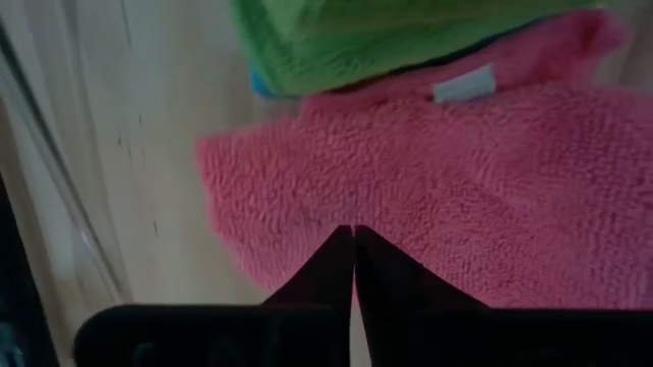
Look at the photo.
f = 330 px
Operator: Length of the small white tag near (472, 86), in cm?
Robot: around 2.1 cm
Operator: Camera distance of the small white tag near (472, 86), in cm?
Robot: around 11.5 cm
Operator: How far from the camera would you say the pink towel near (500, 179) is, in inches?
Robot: around 4.7 in
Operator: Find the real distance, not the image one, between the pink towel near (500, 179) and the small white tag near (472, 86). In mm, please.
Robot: around 35 mm
